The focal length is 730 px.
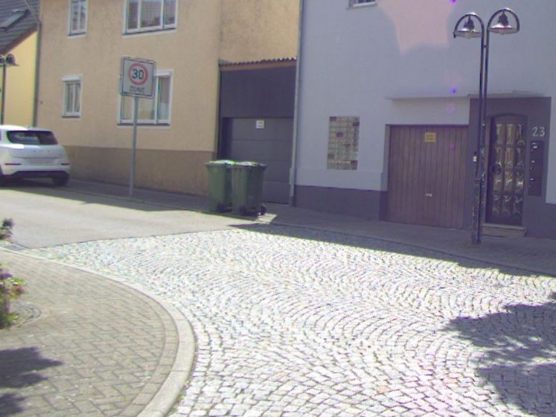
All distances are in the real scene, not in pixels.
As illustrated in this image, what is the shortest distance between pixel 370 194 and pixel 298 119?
2945 millimetres

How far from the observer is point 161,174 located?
22349mm

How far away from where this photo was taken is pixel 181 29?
21.7m

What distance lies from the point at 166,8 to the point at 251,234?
41.2ft

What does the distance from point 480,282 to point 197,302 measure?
3298mm

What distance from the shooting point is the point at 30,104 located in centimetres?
2802

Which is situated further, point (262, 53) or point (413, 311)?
point (262, 53)

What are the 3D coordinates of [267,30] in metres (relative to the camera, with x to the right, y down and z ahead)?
(-0.26, -4.97, 21.76)

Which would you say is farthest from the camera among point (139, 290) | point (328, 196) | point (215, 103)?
point (215, 103)

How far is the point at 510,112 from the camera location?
13.9 m

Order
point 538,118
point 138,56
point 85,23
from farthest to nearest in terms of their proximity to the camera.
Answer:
point 85,23 → point 138,56 → point 538,118

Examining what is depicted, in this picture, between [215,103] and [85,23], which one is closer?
[215,103]

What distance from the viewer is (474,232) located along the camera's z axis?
1181 centimetres

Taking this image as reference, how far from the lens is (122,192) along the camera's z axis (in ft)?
64.0

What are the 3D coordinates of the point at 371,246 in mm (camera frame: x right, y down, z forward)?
(1385, 561, 11010)

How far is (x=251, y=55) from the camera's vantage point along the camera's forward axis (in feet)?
70.6

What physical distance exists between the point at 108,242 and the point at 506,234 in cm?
658

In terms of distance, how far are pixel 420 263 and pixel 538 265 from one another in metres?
1.59

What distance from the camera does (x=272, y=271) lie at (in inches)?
368

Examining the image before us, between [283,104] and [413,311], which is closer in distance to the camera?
[413,311]

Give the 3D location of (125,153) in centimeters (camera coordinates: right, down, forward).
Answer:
(-440, -160, 2364)

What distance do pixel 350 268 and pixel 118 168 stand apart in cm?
1563

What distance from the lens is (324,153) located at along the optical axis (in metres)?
17.5
